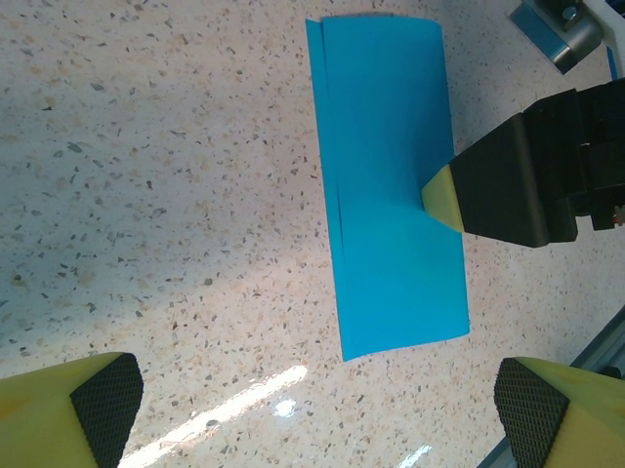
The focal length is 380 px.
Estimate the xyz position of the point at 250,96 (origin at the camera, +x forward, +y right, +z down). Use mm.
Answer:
(187, -30, -68)

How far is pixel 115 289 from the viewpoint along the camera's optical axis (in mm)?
149

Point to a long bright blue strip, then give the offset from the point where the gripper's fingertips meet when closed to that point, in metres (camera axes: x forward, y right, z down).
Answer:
[391,185], offset (0.141, 0.047, -0.064)

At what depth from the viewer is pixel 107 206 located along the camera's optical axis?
0.149m

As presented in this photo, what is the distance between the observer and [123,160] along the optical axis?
6.03 inches

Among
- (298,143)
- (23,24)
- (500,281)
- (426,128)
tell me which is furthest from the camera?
(500,281)

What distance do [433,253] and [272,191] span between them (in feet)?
0.402

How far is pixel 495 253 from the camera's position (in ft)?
0.976

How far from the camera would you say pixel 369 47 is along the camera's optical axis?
0.762 feet

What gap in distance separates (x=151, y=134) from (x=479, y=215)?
15.3cm

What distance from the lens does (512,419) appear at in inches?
3.38

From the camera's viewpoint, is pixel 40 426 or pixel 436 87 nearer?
pixel 40 426

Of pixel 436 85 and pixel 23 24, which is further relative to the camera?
pixel 436 85

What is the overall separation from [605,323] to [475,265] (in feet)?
0.811

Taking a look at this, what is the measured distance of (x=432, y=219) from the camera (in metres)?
0.253

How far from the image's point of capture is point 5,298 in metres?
0.129

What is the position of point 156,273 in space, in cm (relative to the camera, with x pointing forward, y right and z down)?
(15.7, -6.5, 1.7)
